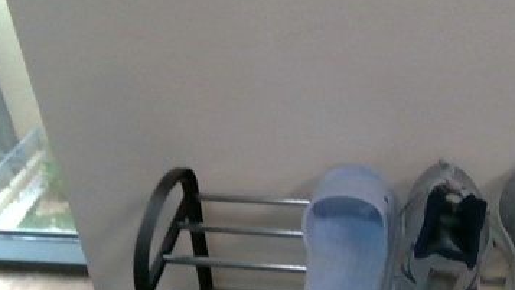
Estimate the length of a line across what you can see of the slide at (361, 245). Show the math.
True span ~ 9.2 cm
Endpoints: (305, 245), (394, 245)
Span in the image = 394 - 305 = 89 px
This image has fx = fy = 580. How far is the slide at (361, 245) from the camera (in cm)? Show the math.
Distance from the camera = focal length * true span / span in the image = 580 * 9.2 / 89 = 60.0 cm
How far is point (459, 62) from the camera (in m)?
0.615
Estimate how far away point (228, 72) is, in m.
0.646
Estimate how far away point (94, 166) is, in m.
0.741
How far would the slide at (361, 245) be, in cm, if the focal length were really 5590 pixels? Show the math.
Distance from the camera = focal length * true span / span in the image = 5590 * 9.2 / 89 = 577.8 cm
